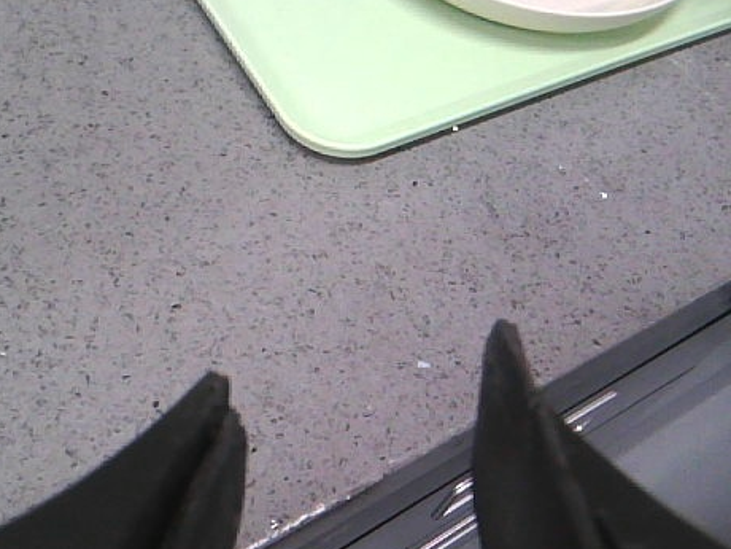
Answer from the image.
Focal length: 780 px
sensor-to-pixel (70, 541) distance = 7.4 cm
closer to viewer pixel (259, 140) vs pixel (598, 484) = pixel (598, 484)
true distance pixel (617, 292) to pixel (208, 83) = 21.7 cm
